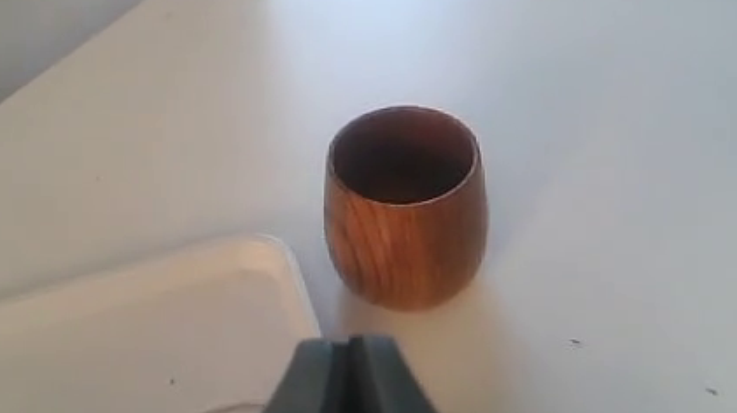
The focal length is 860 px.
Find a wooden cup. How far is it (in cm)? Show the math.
Location: (407, 184)
Edges: (406, 107), (406, 308)
Size in pixels = 308 − 107 = 201 px
True size ≈ 9.2 cm
Distance = focal length × true size ÷ size in pixels = 860 × 9.2 ÷ 201 = 39.4 cm
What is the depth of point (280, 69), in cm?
56.6
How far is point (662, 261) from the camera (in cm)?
41.4
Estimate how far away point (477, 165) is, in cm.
36.3
